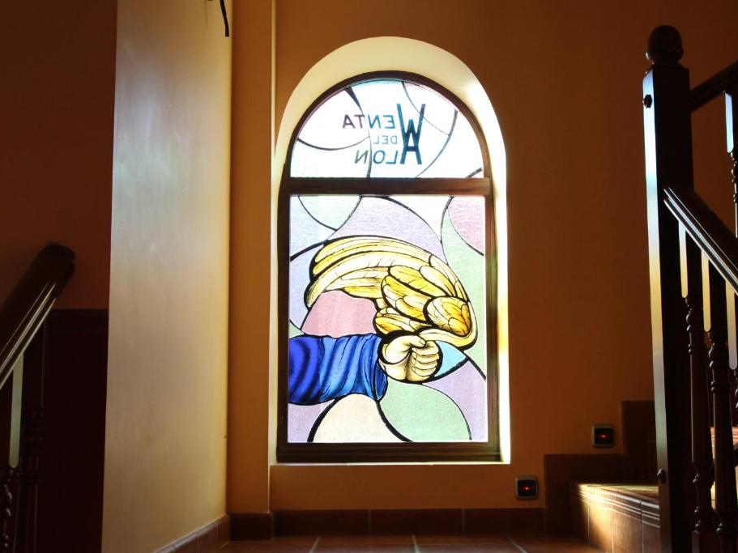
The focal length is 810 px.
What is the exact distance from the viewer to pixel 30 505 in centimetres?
183

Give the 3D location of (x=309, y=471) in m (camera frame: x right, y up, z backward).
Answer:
(-0.26, -0.86, -3.58)

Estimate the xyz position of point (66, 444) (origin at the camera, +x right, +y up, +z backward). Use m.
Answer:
(-0.74, -0.41, -2.01)

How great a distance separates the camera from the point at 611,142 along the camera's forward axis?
3737 millimetres

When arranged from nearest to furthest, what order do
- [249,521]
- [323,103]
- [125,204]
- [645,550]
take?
[125,204] < [645,550] < [249,521] < [323,103]

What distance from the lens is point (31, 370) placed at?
194 centimetres

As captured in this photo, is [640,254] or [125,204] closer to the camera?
[125,204]

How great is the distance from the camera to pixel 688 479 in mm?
1755

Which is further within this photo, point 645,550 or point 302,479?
point 302,479

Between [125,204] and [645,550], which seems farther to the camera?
[645,550]

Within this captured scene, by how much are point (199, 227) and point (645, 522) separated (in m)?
1.88

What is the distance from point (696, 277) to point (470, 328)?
2.23m

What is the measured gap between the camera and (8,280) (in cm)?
205

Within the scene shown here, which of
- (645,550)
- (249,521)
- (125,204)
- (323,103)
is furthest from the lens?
(323,103)

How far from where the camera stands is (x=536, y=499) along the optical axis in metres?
3.54

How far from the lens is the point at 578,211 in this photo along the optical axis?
370 cm

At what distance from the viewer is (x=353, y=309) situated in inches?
154

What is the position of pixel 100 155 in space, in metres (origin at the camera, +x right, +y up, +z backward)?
(-0.69, 0.31, -2.10)

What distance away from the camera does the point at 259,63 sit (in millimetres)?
3706

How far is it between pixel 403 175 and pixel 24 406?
8.07 ft

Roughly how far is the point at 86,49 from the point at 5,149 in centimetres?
33

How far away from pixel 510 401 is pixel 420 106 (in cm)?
155

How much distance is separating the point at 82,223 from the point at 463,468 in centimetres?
212
